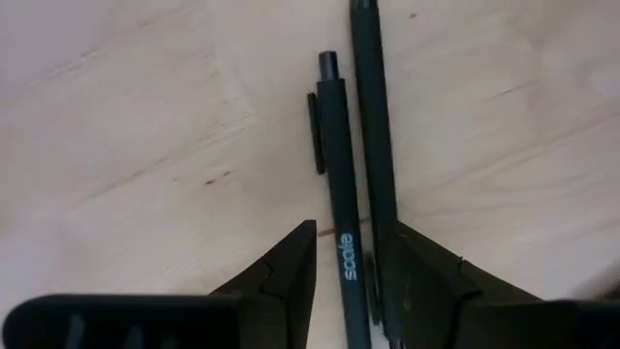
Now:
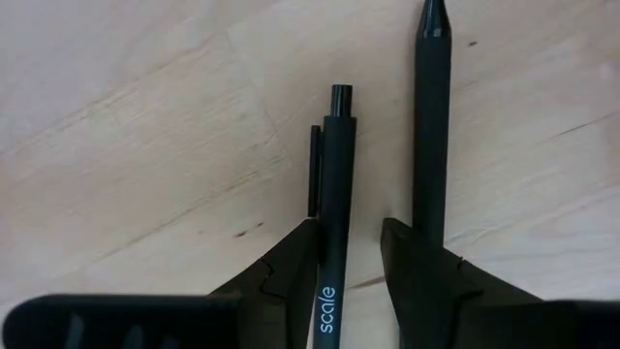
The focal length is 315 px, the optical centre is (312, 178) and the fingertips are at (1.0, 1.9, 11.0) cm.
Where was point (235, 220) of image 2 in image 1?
[206, 169]
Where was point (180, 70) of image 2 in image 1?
[160, 29]
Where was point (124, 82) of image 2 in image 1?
[109, 38]
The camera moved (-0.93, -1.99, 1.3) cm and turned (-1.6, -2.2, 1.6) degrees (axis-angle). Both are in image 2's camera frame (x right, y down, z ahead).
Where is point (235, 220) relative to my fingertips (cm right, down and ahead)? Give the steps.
Same point in image 1: (206, 169)
Lens distortion: small
Without the rotation = (206, 169) rotated by (1.6, 2.2, -1.6) degrees = (219, 163)
Parallax in y = 163 - 220 = -57 px
Pixels from centre = 163 - 178 = -15 px
Depth = (focal length * move down - pixels from centre * move ahead) / parallax = (315 * (-1.99) - (-15) * 1.3) / (-57) = (-626.85 - (-19.5)) / (-57) = -607.35 / (-57) = 10.7 cm
Right of the camera = (x - centre x) * depth / focal length = (235 - 312) * 10.7 / 315 = -2.6 cm
Down from the camera = (y - centre y) * depth / focal length = (220 - 178) * 10.7 / 315 = 1.4 cm
From the fingertips = (right, down, depth) - fingertips = (-2.6, 1.4, 10.7) - (1.0, 1.9, 11.0) = (-3.6, -0.5, -0.3) cm
If I closed now, would that point be between the fingertips? maybe
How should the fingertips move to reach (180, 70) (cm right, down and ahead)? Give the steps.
Same point in image 1: (160, 29)
Lens distortion: small
Without the rotation = (160, 29) rotated by (1.6, 2.2, -1.6) degrees = (169, 25)
Parallax in y = 25 - 70 = -45 px
Pixels from centre = 25 - 178 = -153 px
Depth = (focal length * move down - pixels from centre * move ahead) / parallax = (315 * (-1.99) - (-153) * 1.3) / (-45) = (-626.85 - (-198.9)) / (-45) = -427.95 / (-45) = 9.5 cm
Right of the camera = (x - centre x) * depth / focal length = (180 - 312) * 9.5 / 315 = -4.0 cm
Down from the camera = (y - centre y) * depth / focal length = (70 - 178) * 9.5 / 315 = -3.3 cm
From the fingertips = (right, down, depth) - fingertips = (-4.0, -3.3, 9.5) - (1.0, 1.9, 11.0) = (-5.0, -5.2, -1.5) cm
If I closed now, would that point be between the fingertips? no
